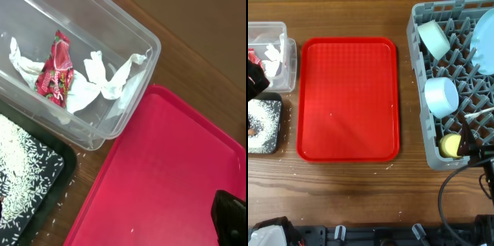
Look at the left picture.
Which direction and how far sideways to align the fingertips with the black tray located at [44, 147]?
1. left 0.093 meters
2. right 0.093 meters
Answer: 1
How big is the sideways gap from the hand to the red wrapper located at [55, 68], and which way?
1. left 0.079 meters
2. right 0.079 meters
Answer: 1
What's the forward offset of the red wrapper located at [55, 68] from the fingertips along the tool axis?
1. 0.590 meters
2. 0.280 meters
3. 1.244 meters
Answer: 2
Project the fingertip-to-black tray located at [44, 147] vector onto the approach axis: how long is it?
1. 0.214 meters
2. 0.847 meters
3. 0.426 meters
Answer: 1
